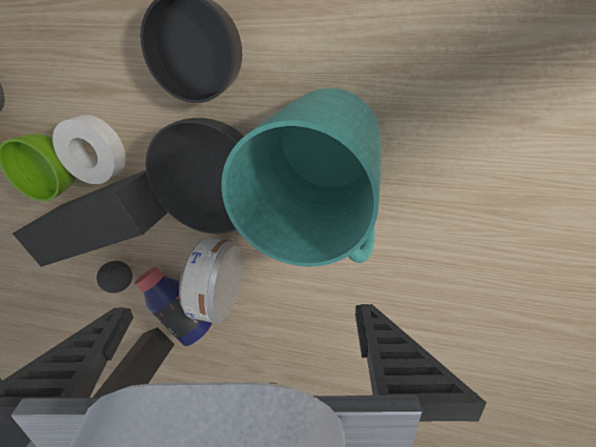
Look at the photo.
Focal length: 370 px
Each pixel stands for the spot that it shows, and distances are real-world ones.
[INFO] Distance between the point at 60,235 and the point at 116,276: 8.9 cm
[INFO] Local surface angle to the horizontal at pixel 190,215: 80°
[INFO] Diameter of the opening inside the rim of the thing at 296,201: 9.1 cm
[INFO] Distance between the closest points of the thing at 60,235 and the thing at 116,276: 3.7 cm
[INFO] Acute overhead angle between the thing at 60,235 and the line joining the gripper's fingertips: 22°
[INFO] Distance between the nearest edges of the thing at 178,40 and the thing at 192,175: 1.3 cm
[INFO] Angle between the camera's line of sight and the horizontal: 57°
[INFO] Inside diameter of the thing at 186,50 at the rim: 7.5 cm
